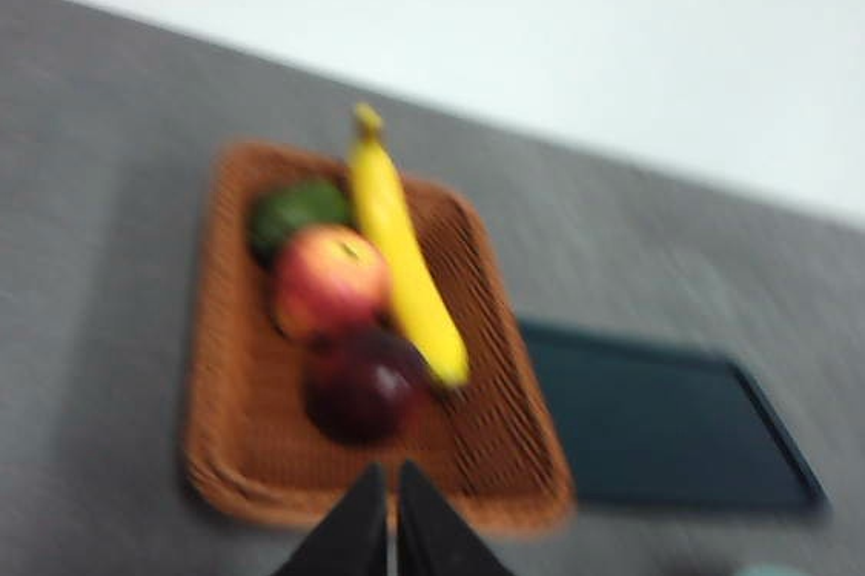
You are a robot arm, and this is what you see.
[request] Measuring the gap starting at the green fruit near (308, 203) and ending at the gripper, which direction would the ruler point, from the camera's view, left or right?
[reply] right
[request] Would a small move of the gripper to the camera's right take it farther from the green fruit near (308, 203)?
[reply] yes
[request] Turn the image a quarter turn anticlockwise: which of the green fruit near (308, 203) or the banana is then nearer the right-hand edge?
[reply] the banana
